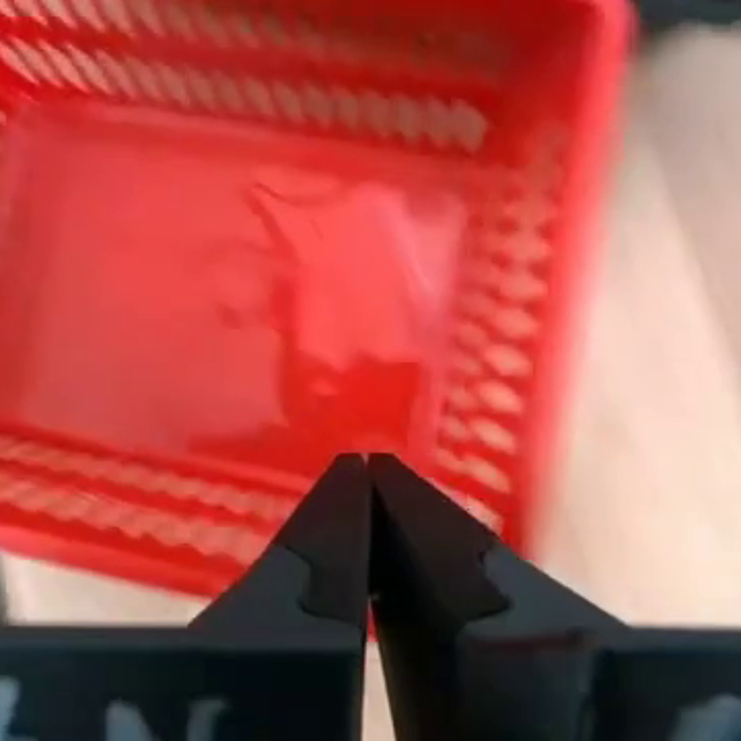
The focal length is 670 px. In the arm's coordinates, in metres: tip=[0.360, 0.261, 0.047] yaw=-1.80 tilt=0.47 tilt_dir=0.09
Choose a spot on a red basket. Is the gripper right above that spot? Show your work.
Red basket: at (153, 245)
Where the gripper would land: (378, 467)
Error right in the image ~ -0.057 m
Error up in the image ~ 0.056 m
Image right, in the arm's axes = (cos(yaw), sin(yaw)) = (cos(-1.80), sin(-1.80)) = (-0.227, -0.974)
Image up, in the arm's axes = (-sin(yaw), cos(yaw)) = (0.974, -0.227)
Move = error right * image right + error up * image up = -0.057 * (-0.227, -0.974) + 0.056 * (0.974, -0.227) = (0.067, 0.043) m
Target = tip + move = (0.360, 0.261) + (0.067, 0.043) = (0.427, 0.304) m
Distance to move = sqrt(0.067**2 + 0.043**2) = 0.080 m
Lined up (within 0.02 m)? 0.080 >= 0.02, so no
